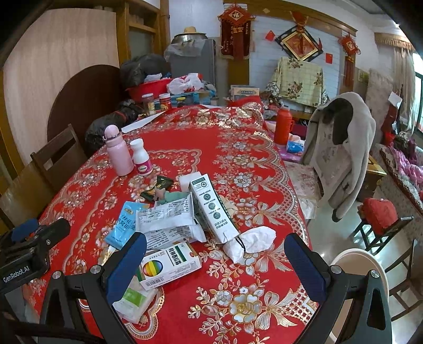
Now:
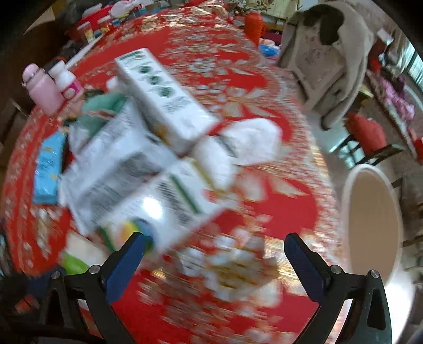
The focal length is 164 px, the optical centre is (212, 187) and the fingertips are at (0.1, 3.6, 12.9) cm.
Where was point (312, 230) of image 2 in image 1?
[295, 290]
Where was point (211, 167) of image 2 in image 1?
[230, 252]
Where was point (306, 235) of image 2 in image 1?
[290, 292]
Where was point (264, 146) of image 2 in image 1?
[261, 242]
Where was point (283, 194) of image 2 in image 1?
[279, 270]
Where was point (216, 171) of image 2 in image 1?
[232, 254]
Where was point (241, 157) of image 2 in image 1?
[248, 248]
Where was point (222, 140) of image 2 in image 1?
[239, 239]
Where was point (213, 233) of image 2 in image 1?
[236, 285]
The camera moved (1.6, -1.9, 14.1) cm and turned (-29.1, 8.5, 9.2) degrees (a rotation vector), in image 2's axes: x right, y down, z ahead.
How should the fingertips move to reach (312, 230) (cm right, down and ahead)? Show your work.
In image 1: (295, 290)
Lens distortion: too large to triangulate
Depth ≈ 13.6 cm
Right of the camera ≈ 9.9 cm
Down from the camera ≈ 4.2 cm
From the fingertips = (right, down, depth) - fingertips = (9.9, 4.2, 13.6) - (0.1, 3.6, 12.9) = (9.8, 0.6, 0.7) cm
Is that point where the fingertips would close? no
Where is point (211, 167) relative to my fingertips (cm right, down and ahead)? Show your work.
In image 1: (230, 252)
Lens distortion: small
With the camera's turn undone = (230, 252) rotated by (29.1, -8.5, -9.2) degrees = (208, 164)
Shift in x = 208 - 211 = -3 px, too small to triangulate
Depth ≈ 13.7 cm
Right of the camera = (x - centre x) * depth / focal length = (211 - 212) * 13.7 / 164 = -0.1 cm
Down from the camera = (y - centre y) * depth / focal length = (167 - 187) * 13.7 / 164 = -1.7 cm
From the fingertips = (right, down, depth) - fingertips = (-0.1, -1.7, 13.7) - (0.1, 3.6, 12.9) = (-0.2, -5.3, 0.8) cm
Is that point where the fingertips would close? no
